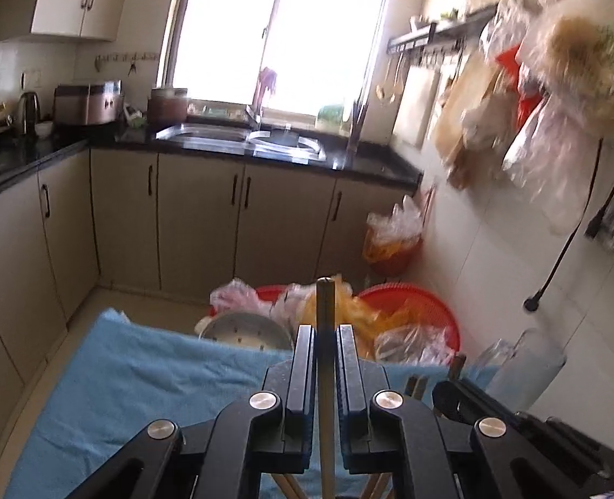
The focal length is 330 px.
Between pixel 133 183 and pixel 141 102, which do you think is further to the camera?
pixel 141 102

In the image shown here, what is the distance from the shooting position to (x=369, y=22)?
151.2cm

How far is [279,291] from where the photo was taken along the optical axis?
876mm

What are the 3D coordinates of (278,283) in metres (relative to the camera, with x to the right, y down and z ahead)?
(-0.129, 0.157, 1.519)

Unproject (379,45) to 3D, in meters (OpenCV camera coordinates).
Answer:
(0.366, -1.070, 1.471)

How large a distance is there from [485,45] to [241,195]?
102.4 centimetres

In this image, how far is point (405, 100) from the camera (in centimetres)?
143.1

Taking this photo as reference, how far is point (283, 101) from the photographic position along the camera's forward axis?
1.73 meters

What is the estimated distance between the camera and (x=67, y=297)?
1.18 metres

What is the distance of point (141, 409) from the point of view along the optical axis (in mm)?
337

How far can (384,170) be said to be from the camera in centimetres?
136.0

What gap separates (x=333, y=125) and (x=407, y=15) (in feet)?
2.51

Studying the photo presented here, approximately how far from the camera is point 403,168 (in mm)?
1467

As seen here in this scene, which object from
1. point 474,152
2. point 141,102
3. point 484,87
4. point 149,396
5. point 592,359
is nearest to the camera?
point 149,396

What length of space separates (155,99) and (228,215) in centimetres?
74.1

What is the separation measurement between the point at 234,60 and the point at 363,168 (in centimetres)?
100.3

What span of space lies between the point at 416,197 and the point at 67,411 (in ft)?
4.33

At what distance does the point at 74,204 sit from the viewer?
115.2cm

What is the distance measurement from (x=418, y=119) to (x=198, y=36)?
1297mm

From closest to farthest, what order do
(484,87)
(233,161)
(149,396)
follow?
1. (149,396)
2. (484,87)
3. (233,161)

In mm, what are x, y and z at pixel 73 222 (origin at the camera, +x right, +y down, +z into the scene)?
(-1003, -113, 1163)

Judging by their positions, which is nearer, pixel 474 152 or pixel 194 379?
pixel 194 379
